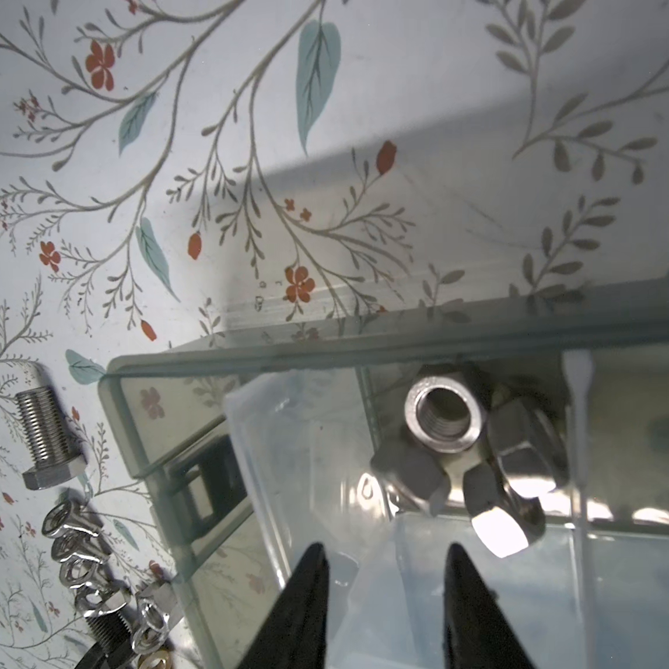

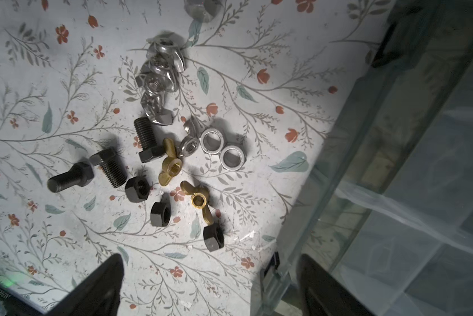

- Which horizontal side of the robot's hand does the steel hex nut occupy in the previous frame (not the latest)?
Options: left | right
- right
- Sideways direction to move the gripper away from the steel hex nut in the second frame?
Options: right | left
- right
